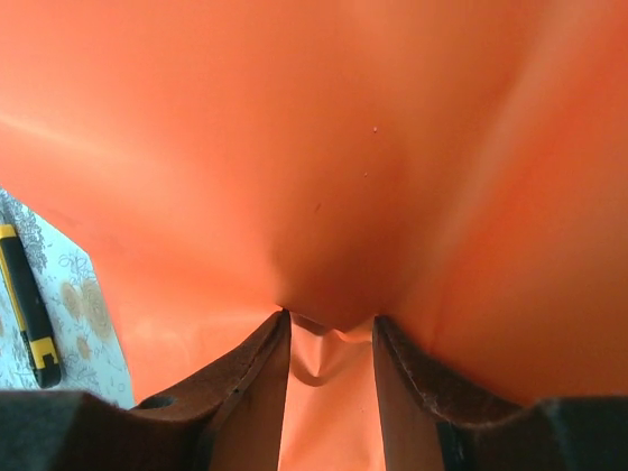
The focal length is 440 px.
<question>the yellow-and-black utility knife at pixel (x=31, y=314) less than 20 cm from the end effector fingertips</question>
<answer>No</answer>
